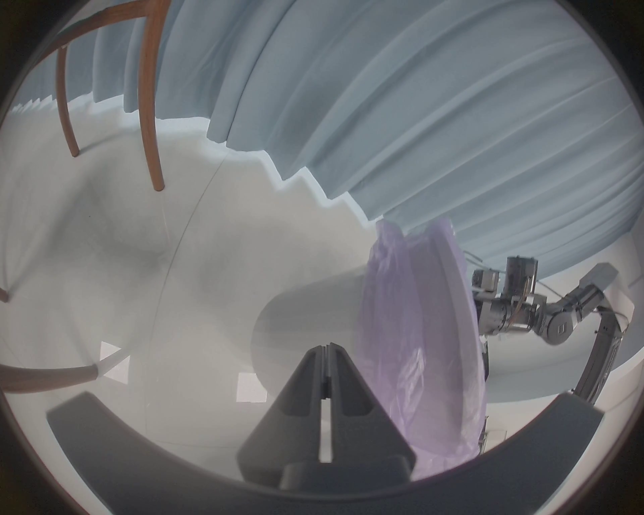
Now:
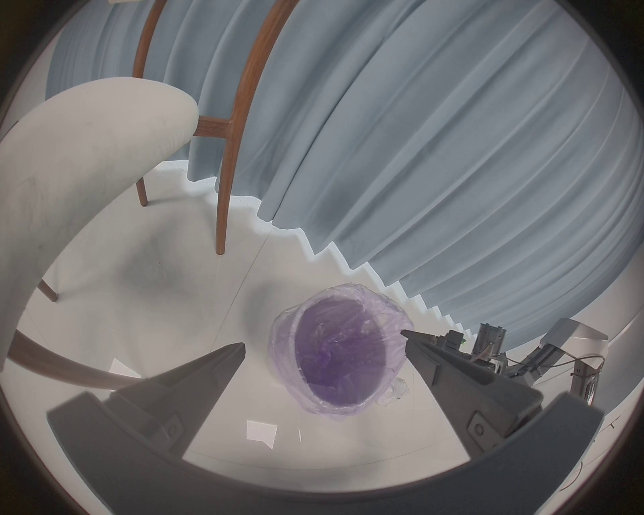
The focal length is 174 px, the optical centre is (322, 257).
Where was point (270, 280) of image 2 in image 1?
[226, 214]
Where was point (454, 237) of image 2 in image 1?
[454, 163]
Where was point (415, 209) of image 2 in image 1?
[410, 121]
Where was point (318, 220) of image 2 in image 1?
[286, 135]
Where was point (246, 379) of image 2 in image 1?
[207, 343]
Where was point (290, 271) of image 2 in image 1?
[253, 202]
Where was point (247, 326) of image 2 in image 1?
[201, 276]
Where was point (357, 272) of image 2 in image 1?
[336, 204]
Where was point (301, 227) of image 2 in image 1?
[265, 149]
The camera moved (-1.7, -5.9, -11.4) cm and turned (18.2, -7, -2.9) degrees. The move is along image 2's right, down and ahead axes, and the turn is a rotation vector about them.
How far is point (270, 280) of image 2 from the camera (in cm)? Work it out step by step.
In image 1: (226, 214)
Lens distortion: too large to triangulate
Estimated depth: about 55.3 cm
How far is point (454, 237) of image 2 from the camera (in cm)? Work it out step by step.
In image 1: (454, 163)
Lens distortion: too large to triangulate
Estimated depth: about 54.4 cm
